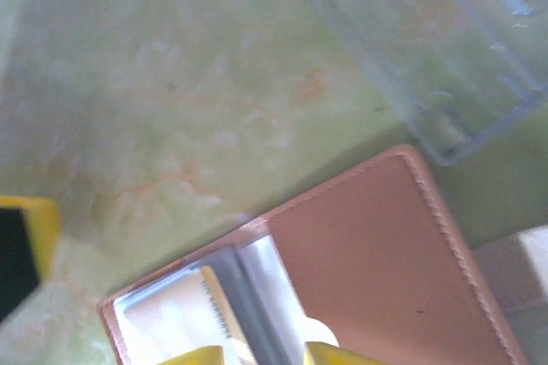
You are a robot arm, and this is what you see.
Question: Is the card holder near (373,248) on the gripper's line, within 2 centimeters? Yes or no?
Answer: No

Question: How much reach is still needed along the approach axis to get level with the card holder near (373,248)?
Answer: About 1.7 inches.

